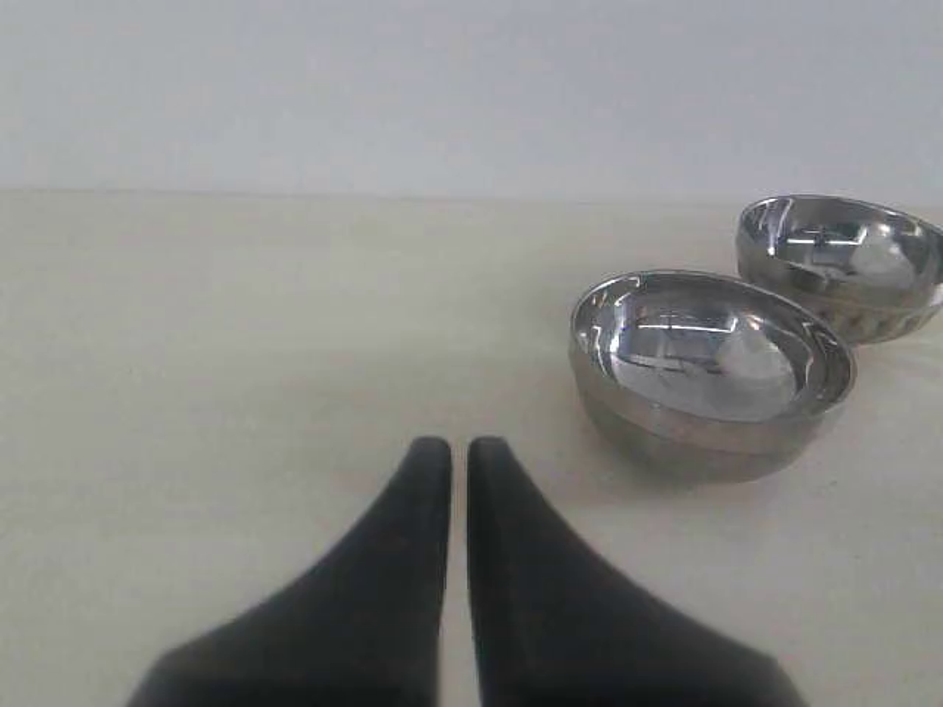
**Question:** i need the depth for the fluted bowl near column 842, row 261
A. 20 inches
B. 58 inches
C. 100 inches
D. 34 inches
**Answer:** A. 20 inches

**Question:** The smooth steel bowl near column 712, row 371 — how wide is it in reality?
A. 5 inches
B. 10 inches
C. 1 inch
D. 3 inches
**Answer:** A. 5 inches

